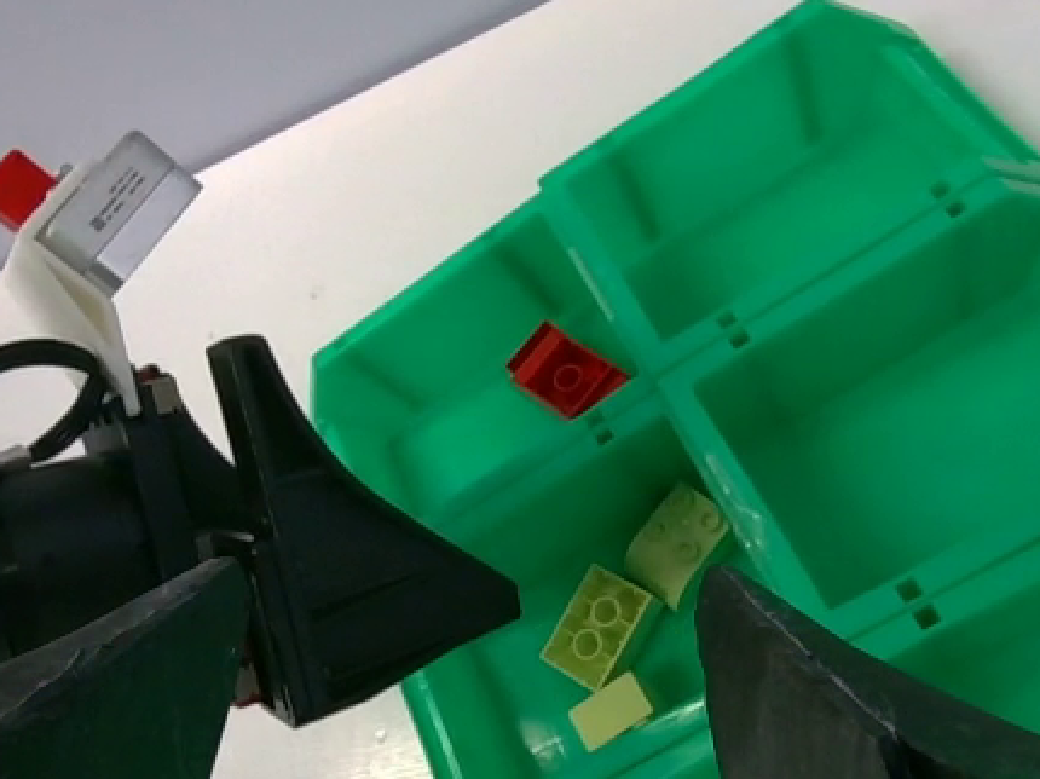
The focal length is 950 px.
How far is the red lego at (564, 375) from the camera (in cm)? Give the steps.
Real size ~ 3.1 cm
Edges: (546, 402), (585, 346)
Size in the image = sqrt((585 - 546)**2 + (402 - 346)**2) = 68 px
Distance = focal length * real size / size in the image = 950 * 3.1 / 68 = 43.3 cm
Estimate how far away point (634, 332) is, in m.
0.37
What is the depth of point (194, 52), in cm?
59.6
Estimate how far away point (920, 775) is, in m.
0.07
